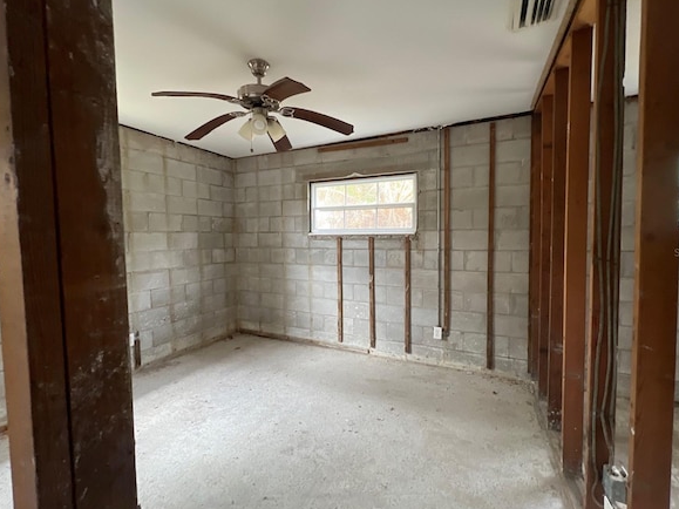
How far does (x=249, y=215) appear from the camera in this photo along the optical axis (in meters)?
4.37

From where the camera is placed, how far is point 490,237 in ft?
10.0

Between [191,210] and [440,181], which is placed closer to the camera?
[440,181]

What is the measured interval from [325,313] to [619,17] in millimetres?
3399

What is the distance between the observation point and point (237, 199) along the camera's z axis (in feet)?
14.5

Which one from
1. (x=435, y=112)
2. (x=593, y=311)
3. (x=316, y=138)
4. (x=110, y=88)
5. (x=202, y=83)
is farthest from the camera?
(x=316, y=138)

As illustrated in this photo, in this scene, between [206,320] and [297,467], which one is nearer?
[297,467]

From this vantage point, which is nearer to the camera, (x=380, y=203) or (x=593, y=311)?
(x=593, y=311)

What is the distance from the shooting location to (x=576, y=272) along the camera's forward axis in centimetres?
166

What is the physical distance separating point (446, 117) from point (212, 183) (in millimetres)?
2779

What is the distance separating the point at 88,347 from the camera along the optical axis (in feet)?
2.16

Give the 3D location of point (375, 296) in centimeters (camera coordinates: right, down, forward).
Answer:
(39, 45, 364)

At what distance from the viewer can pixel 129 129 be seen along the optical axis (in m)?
3.22

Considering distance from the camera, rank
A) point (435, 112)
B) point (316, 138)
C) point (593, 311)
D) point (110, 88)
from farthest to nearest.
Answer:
point (316, 138)
point (435, 112)
point (593, 311)
point (110, 88)

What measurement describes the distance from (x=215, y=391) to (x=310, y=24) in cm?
278

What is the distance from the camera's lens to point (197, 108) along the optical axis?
2.72m

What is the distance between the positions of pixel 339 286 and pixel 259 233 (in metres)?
1.30

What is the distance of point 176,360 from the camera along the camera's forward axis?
11.8ft

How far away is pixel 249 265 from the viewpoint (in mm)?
4442

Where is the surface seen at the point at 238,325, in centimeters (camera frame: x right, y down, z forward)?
(-136, 95, 457)

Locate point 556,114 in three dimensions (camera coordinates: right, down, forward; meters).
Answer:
(1.26, -0.82, 1.94)

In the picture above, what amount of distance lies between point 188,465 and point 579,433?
86.4 inches

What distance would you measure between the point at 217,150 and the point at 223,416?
292cm
